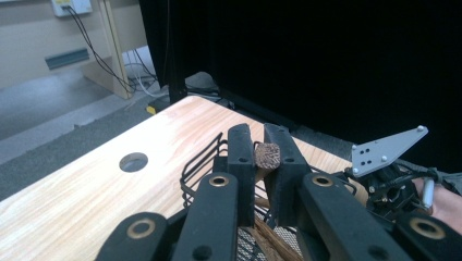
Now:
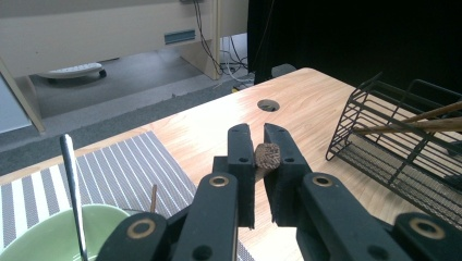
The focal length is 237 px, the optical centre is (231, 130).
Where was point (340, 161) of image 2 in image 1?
hidden
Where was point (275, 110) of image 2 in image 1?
[140, 168]
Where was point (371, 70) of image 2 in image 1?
[276, 73]
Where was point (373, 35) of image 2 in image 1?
[271, 39]
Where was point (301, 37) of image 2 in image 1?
[208, 45]
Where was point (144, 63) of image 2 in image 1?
[36, 90]
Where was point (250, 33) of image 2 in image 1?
[151, 47]
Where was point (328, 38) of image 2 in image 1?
[233, 44]
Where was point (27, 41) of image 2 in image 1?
out of view
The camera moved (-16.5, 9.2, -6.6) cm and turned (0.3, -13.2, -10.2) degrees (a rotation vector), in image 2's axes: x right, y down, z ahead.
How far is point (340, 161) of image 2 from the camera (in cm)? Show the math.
Same point in image 1: hidden, so can't triangulate
Depth ≈ 40.0 cm
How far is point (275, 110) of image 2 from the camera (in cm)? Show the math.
Same point in image 1: (140, 168)
Lens distortion: small
Corrected for the turn = (140, 168) rotated by (-0.3, 13.2, 10.2) degrees = (193, 156)
Shift in x = 193 − 275 = -82 px
Pixels from centre = 193 − 231 = -38 px
Depth = (focal length × move right − pixels from centre × move ahead) / shift = (237 × (-16.5) − (-38) × (-6.6)) / (-82) = (-3910.5 − 250.8) / (-82) = -4161.3 / (-82) = 50.7 cm
